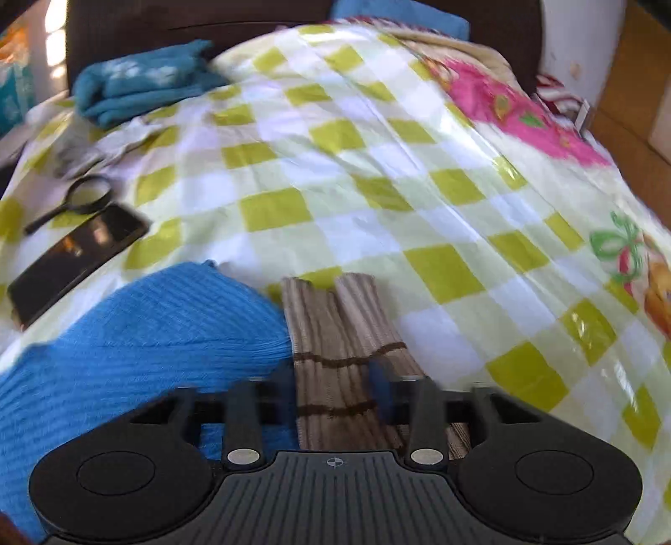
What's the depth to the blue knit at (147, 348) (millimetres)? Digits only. 132
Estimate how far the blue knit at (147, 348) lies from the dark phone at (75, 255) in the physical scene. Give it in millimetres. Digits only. 164
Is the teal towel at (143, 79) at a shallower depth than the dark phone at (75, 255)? No.
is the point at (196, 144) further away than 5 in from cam Yes.
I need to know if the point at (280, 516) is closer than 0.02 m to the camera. No.
